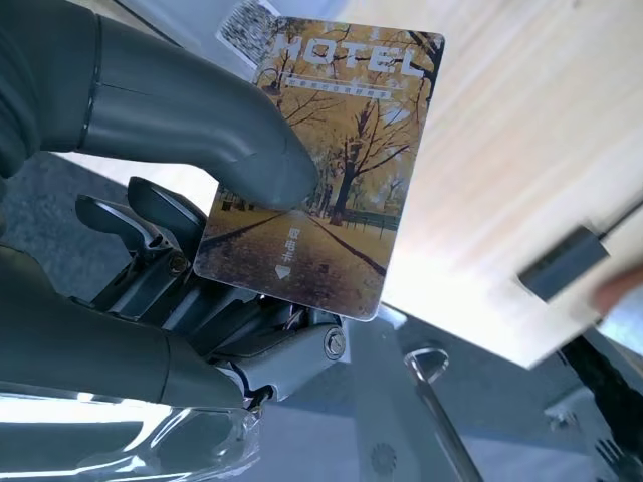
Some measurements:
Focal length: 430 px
**Question:** Locate the table and estimate the distance from the camera (cm). Not visible? Then just say NOT_FOUND.
**Answer:** (562, 121), 29 cm

**Question:** I'm checking: the point at (386, 89) further than 20 cm from the camera?
**Answer:** no

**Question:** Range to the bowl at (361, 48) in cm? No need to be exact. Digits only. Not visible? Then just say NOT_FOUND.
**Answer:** NOT_FOUND

**Question:** Estimate depth: the point at (583, 110). (Unit: cm) No need to be exact. Digits only.
**Answer:** 29

